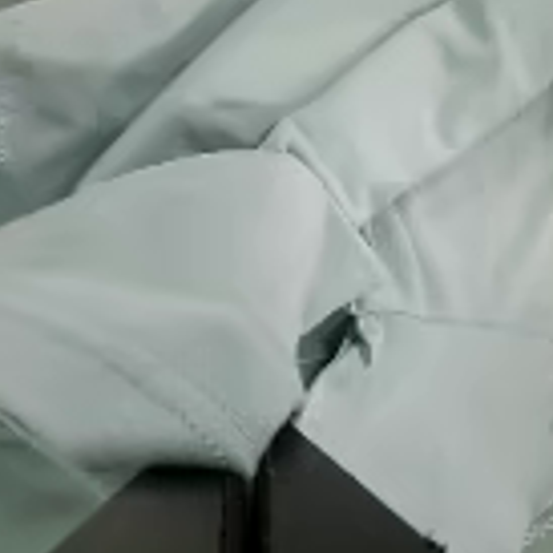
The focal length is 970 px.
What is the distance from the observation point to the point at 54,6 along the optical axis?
0.32m

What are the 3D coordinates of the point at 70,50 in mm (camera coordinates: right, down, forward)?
(-68, -74, 319)

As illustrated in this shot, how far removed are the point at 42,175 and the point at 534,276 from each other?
11.27 inches

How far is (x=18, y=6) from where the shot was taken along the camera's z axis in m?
0.31

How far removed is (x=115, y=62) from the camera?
0.33 metres

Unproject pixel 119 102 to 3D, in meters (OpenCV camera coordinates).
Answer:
(-0.054, -0.059, 0.332)

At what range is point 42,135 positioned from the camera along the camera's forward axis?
1.023 feet

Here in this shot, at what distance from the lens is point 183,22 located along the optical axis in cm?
35.2

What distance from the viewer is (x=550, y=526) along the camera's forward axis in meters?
0.55

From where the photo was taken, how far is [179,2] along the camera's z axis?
350 millimetres

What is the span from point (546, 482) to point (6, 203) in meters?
0.34

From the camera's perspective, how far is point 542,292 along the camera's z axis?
20.06 inches

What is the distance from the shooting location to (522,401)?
50.0cm

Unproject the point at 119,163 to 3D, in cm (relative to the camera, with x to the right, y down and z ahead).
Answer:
(-5.2, -3.8, 32.2)
